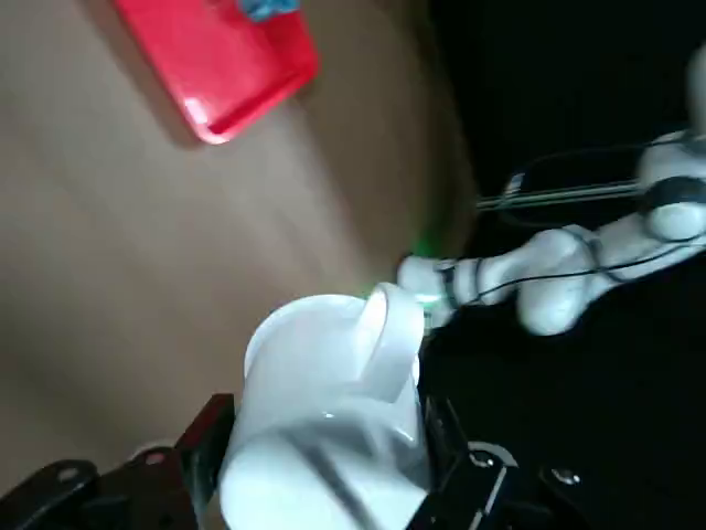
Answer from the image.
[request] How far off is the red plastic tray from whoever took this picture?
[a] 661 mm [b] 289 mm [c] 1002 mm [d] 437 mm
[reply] a
